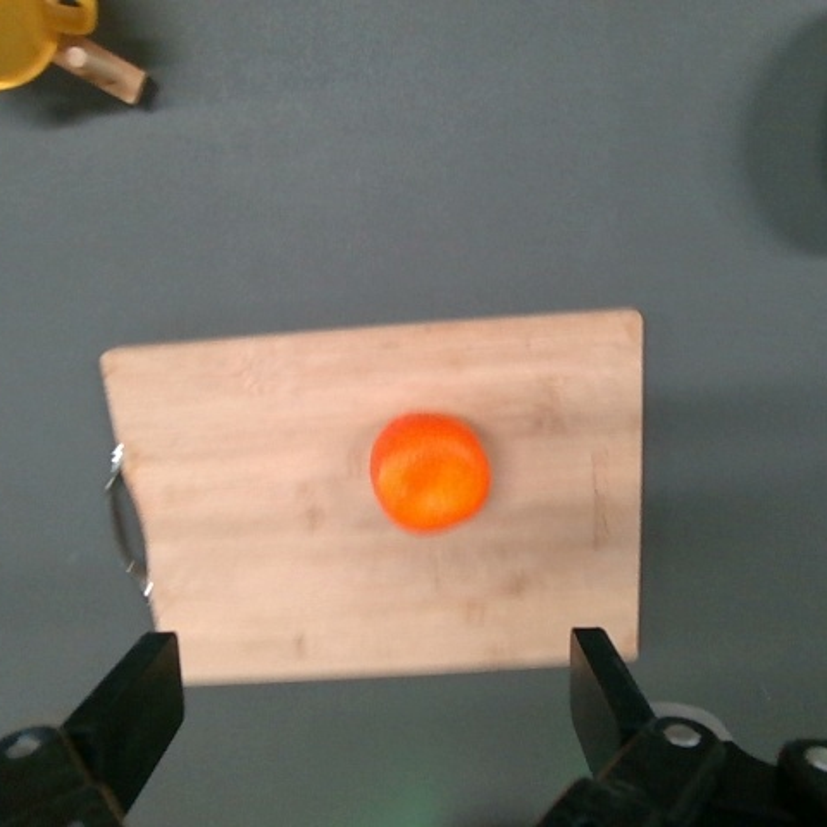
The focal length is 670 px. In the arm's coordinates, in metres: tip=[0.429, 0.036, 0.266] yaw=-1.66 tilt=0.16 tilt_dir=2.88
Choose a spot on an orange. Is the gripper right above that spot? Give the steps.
Orange: at (428, 464)
Going straight down, the gripper lands at: (412, 435)
Error right in the picture ≈ 0.009 m
Error up in the picture ≈ -0.012 m
Picture right, in the arm's axes = (cos(yaw), sin(yaw)) = (cos(-1.66), sin(-1.66)) = (-0.089, -0.996)
Picture up, in the arm's axes = (-sin(yaw), cos(yaw)) = (0.996, -0.089)
Move = error right * picture right + error up * picture up = 0.009 * (-0.089, -0.996) + (-0.012) * (0.996, -0.089) = (-0.013, -0.008) m
New position = tip + move = (0.429, 0.036) + (-0.013, -0.008) = (0.416, 0.028) m
Distance to move = sqrt((-0.013)^2 + (-0.008)^2) = 0.015 m
Lined up (within 0.02 m)? 0.015 < 0.02, so yes
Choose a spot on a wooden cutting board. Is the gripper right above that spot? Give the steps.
Wooden cutting board: at (286, 581)
Going straight down, the gripper lands at: (412, 435)
Error right in the picture ≈ -0.089 m
Error up in the picture ≈ -0.112 m
Picture right, in the arm's axes = (cos(yaw), sin(yaw)) = (cos(-1.66), sin(-1.66)) = (-0.089, -0.996)
Picture up, in the arm's axes = (-sin(yaw), cos(yaw)) = (0.996, -0.089)
Move = error right * picture right + error up * picture up = -0.089 * (-0.089, -0.996) + (-0.112) * (0.996, -0.089) = (-0.104, 0.099) m
New position = tip + move = (0.429, 0.036) + (-0.104, 0.099) = (0.325, 0.135) m
Distance to move = sqrt((-0.104)^2 + 0.099^2) = 0.144 m
Lined up (within 0.02 m)? 0.144 >= 0.02, so no
